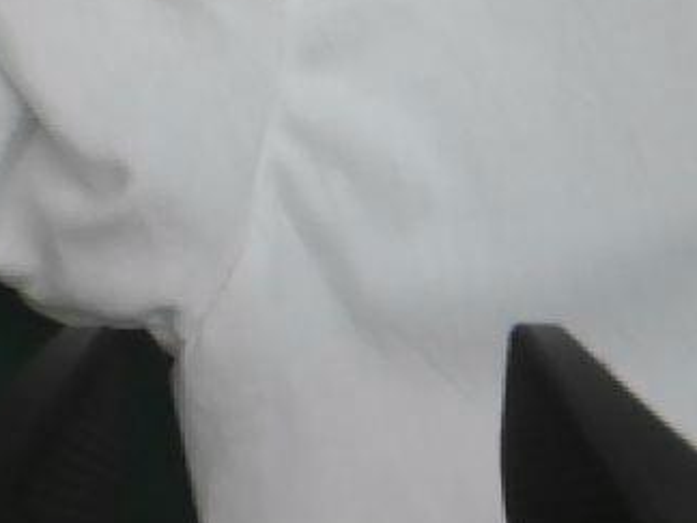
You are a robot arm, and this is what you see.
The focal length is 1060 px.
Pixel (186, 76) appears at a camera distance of 0.20 m.
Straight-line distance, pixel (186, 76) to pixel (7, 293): 0.06 m.
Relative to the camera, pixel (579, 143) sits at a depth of 0.23 m.
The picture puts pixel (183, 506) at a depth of 0.22 m.
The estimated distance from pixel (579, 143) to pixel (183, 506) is 0.11 m.
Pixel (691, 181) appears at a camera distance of 0.23 m.
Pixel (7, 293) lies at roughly 0.21 m from the camera.
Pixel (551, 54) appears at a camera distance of 0.23 m.
